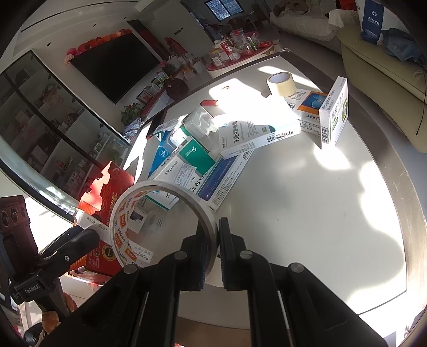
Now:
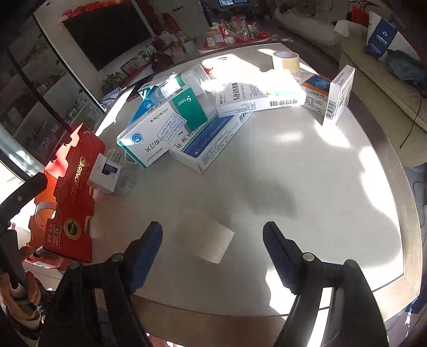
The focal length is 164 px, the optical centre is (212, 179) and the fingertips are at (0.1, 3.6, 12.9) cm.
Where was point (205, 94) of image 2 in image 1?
[210, 138]
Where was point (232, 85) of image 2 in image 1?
[232, 124]
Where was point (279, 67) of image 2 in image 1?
[275, 93]
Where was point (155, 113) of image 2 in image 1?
[168, 166]
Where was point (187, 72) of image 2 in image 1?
[189, 121]
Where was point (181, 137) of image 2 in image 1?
[195, 181]
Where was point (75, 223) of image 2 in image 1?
[111, 248]
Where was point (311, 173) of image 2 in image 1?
[308, 202]
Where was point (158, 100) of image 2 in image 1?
[170, 151]
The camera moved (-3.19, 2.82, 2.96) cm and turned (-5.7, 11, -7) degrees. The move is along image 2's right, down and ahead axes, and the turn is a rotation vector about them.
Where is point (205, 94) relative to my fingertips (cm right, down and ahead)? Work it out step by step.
Same point in image 1: (210, 138)
Lens distortion: too large to triangulate
Depth ≈ 20.9 cm
Right of the camera ≈ -1.0 cm
Down from the camera ≈ -11.9 cm
From the fingertips = (right, down, depth) - fingertips = (-1.0, -11.9, 20.9) - (0.1, 3.6, 12.9) = (-1.1, -15.5, 8.0) cm
Would closing now pinch that exact spot? no
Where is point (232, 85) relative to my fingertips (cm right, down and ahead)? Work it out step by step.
Same point in image 1: (232, 124)
Lens distortion: large, but it has little effect on this depth
Corrected for the turn = (232, 124) rotated by (5.7, -11, 7) degrees = (208, 107)
Disparity in x = 208 - 232 = -24 px
Pixels from centre = 208 - 212 = -4 px
Depth = (focal length * move right - pixels from centre * move ahead) / disparity = (164 * (-3.19) - (-4) * 2.96) / (-24) = (-523.16 - (-11.84)) / (-24) = -511.32 / (-24) = 21.3 cm
Right of the camera ≈ 2.9 cm
Down from the camera ≈ -13.8 cm
From the fingertips = (right, down, depth) - fingertips = (2.9, -13.8, 21.3) - (0.1, 3.6, 12.9) = (2.8, -17.4, 8.4) cm
Would closing now pinch that exact spot? no
